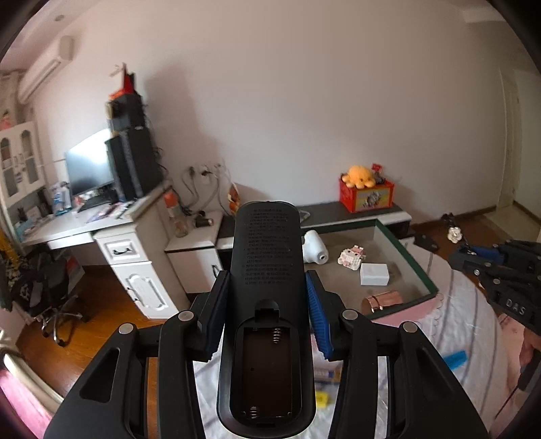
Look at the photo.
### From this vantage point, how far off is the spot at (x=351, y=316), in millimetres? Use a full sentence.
The scene depth at the spot at (x=351, y=316) is 71 millimetres.

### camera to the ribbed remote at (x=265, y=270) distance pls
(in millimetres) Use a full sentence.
The estimated depth of the ribbed remote at (x=265, y=270) from the camera is 110 millimetres.

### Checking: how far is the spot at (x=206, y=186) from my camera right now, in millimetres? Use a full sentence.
From the lens, the spot at (x=206, y=186) is about 1263 millimetres away.

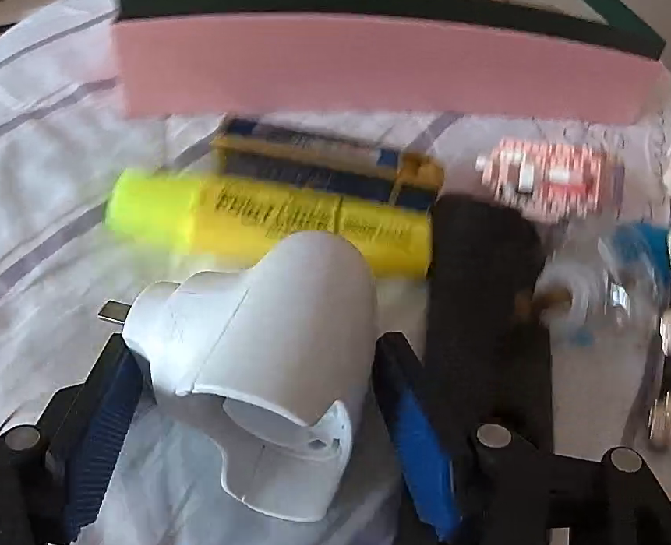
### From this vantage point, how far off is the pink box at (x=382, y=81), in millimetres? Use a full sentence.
The scene depth at the pink box at (x=382, y=81) is 188 millimetres.

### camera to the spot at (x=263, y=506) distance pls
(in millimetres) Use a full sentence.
The estimated depth of the spot at (x=263, y=506) from the camera is 100 millimetres.

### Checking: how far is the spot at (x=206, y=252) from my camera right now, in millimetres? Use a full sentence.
From the lens, the spot at (x=206, y=252) is about 143 millimetres away.

